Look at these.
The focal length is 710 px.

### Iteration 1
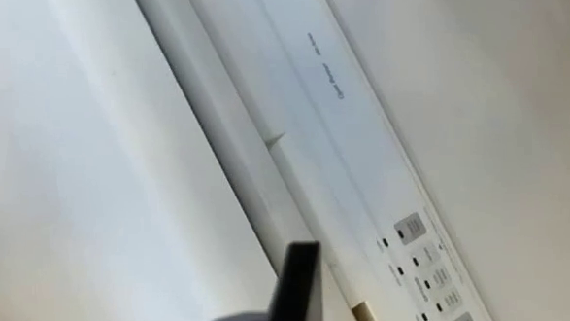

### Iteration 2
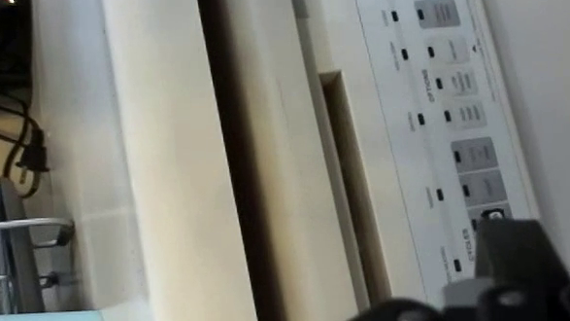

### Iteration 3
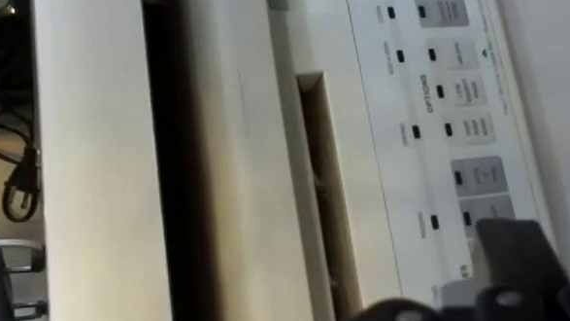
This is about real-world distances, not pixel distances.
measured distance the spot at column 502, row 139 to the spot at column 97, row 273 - 7 in.
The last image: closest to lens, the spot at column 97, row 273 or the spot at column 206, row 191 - The spot at column 97, row 273.
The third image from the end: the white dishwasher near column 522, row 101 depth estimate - 26 in.
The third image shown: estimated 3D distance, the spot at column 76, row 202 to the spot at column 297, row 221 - 3 in.
